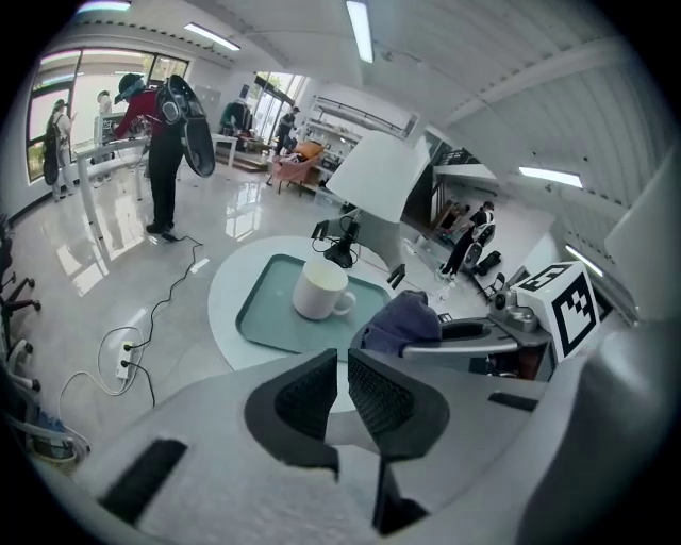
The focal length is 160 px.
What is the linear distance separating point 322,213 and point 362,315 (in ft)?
8.550

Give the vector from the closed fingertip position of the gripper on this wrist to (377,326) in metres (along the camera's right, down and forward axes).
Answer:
(0.032, 0.004, 0.055)

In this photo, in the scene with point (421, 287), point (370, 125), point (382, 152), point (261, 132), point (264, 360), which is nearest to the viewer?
point (264, 360)

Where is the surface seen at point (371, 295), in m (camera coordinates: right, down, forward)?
(0.090, 0.065, 0.447)

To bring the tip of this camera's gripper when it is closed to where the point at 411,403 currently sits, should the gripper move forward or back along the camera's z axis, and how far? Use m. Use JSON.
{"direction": "back", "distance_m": 0.061}

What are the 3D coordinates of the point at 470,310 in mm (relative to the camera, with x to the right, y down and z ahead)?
(2451, 709, 2489)

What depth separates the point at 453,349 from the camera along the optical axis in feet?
0.350

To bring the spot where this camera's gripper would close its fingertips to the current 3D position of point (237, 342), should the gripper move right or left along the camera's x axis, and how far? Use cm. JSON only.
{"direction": "left", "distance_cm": 16.6}

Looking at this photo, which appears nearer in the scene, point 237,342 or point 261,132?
point 237,342

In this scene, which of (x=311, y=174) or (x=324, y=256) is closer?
(x=324, y=256)

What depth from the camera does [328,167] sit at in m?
2.949

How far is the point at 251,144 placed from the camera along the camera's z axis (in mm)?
3307

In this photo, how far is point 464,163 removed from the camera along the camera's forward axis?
344.0 cm

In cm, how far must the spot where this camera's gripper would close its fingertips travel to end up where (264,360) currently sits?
17.8

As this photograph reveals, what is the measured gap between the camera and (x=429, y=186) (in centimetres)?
479.5

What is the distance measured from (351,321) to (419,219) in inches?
233.78

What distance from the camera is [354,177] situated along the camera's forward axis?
0.316 m

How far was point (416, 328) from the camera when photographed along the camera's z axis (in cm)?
13.4

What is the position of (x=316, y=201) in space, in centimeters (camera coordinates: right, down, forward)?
(-45.6, -138.7, 298.1)

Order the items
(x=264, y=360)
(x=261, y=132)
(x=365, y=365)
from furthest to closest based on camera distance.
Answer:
(x=261, y=132) > (x=264, y=360) > (x=365, y=365)

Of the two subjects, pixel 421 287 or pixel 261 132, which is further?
pixel 261 132

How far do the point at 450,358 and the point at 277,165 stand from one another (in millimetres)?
3348

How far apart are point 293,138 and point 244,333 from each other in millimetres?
4004

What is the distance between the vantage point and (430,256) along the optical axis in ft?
11.857

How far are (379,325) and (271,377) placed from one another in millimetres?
124

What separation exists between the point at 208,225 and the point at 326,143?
2808 millimetres

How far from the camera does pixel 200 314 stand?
77.6 cm
